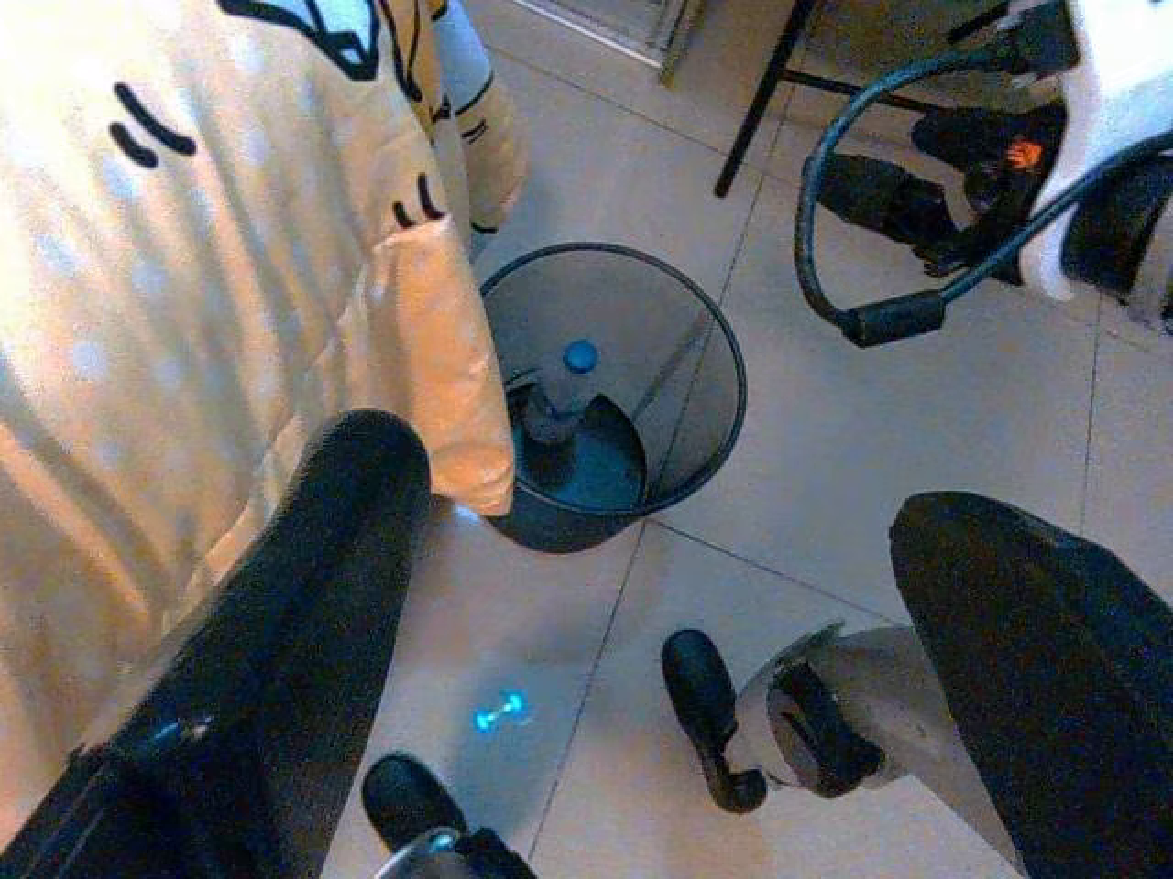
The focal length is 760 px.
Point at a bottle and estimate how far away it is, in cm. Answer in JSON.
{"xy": [563, 392], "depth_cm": 68.8}
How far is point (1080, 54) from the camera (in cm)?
21.2
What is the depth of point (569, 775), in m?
0.717
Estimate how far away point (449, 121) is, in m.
0.392
